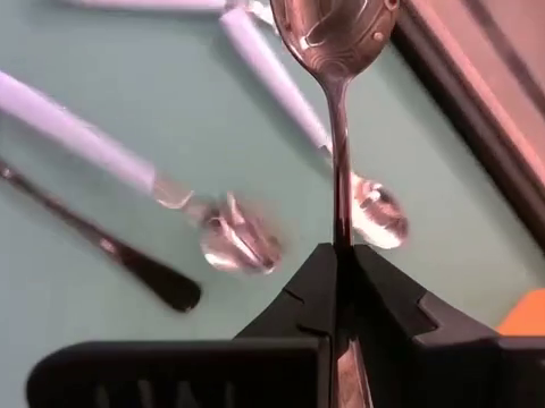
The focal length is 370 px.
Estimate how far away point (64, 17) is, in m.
0.182
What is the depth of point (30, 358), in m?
0.160
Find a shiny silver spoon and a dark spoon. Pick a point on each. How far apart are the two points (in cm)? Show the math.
Shiny silver spoon: at (241, 244), depth ~ 19.0 cm
Dark spoon: at (175, 288), depth ~ 17.9 cm
Offset in the image plane ~ 3.6 cm
Depth offset = 19.0 - 17.9 = 1.1 cm
Straight-line distance = sqrt(offset in the image plane**2 + depth offset**2) = sqrt(3.6**2 + 1.1**2) = 3.8 cm
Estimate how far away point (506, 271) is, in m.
0.232
